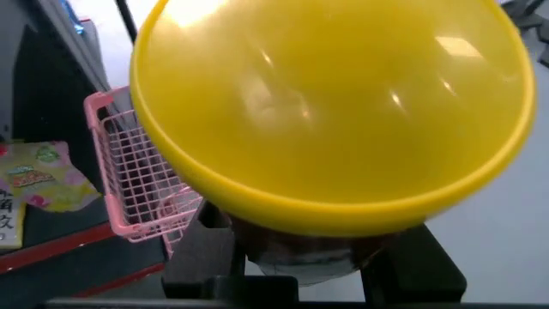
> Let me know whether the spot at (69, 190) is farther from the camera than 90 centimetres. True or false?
False
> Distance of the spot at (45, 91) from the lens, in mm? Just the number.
653
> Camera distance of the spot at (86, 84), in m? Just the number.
0.674
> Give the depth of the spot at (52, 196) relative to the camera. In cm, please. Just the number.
61.4
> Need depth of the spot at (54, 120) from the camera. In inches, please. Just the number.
28.5
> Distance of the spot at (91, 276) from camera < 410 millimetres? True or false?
False
